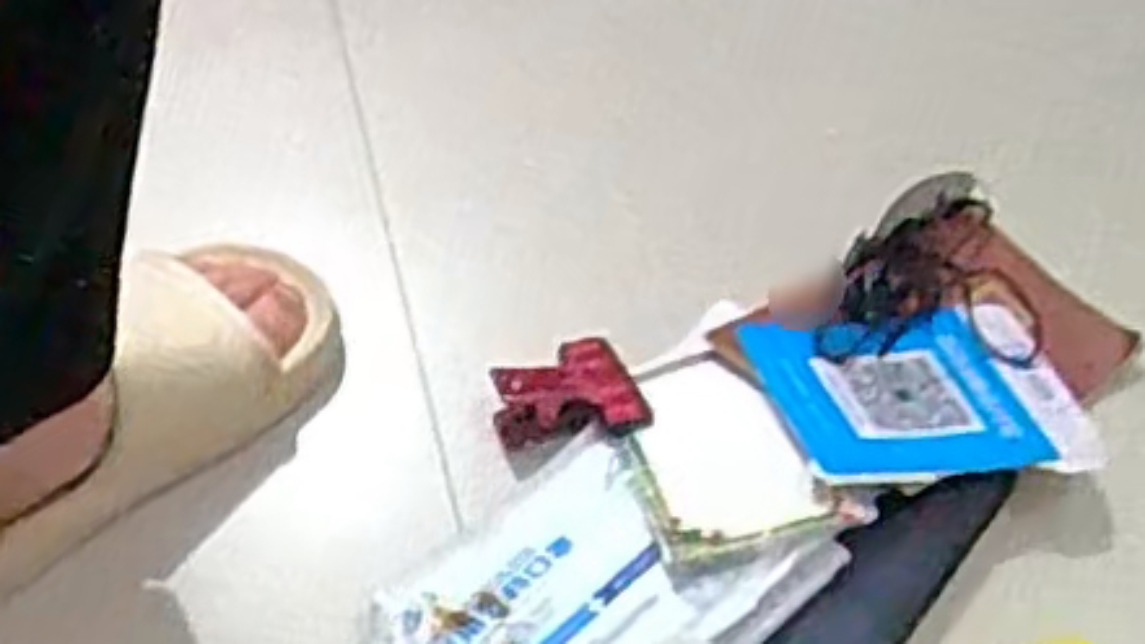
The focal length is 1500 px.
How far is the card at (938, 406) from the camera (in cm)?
70.3
